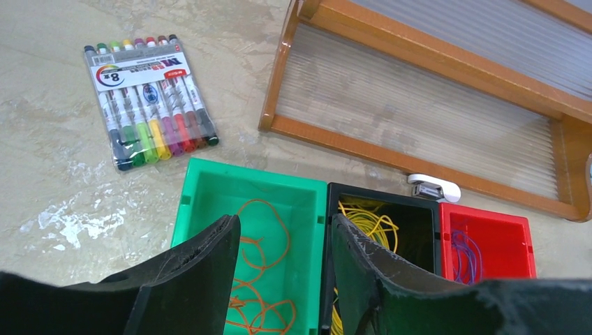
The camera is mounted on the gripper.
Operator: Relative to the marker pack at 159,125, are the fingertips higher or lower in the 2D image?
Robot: lower
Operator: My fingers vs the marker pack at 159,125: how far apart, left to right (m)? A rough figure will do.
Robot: left 0.14 meters
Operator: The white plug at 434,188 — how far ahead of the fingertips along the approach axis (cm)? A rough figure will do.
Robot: ~16 centimeters
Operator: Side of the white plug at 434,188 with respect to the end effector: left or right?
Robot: right
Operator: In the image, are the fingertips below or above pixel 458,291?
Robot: above
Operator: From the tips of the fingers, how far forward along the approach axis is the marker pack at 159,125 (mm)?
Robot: ~160 millimeters
